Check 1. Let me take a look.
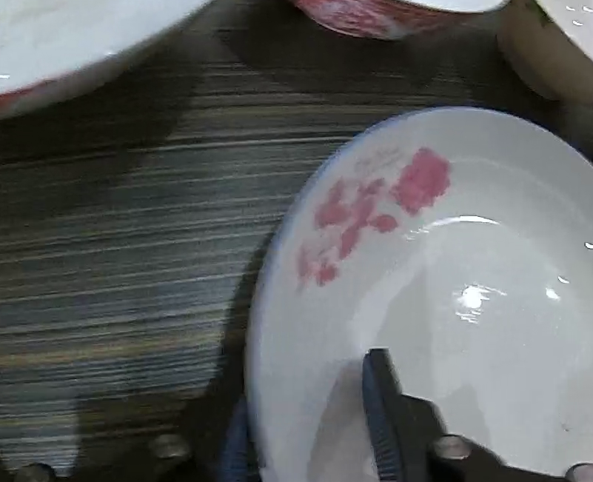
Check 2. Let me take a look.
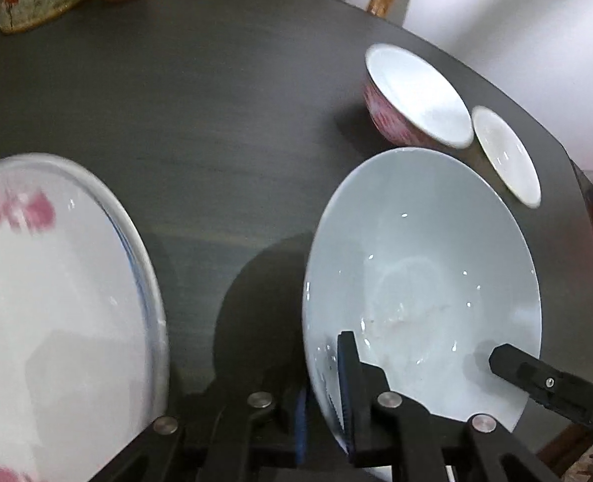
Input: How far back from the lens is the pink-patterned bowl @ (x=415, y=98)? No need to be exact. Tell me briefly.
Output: Close to 0.25 m.
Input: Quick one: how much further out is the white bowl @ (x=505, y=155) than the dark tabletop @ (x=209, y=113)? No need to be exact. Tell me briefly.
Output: About 0.07 m further away.
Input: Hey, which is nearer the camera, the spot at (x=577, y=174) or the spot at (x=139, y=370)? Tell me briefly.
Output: The nearer one is the spot at (x=139, y=370).
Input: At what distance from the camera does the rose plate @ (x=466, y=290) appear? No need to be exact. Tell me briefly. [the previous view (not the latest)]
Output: About 0.14 m from the camera.
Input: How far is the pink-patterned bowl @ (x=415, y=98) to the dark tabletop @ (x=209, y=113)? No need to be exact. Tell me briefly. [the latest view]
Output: 0.19 m or so.
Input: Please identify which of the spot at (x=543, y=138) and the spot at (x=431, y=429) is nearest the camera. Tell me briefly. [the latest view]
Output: The spot at (x=431, y=429) is nearer the lens.
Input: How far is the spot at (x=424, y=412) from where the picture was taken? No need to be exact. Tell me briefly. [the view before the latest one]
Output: It's about 0.09 m away.
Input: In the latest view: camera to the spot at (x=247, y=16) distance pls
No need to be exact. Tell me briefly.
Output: 0.25 m or so.
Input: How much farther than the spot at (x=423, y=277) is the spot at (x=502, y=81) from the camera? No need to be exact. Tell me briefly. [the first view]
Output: By about 0.06 m.
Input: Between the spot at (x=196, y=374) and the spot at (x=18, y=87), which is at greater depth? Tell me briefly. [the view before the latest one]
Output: The spot at (x=196, y=374) is further away.
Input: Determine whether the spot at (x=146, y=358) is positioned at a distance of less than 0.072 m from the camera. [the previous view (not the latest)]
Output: no
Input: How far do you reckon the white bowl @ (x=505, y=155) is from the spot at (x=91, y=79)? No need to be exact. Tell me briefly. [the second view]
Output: It's about 0.39 m.
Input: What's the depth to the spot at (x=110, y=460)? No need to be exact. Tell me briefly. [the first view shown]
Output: 0.11 m.
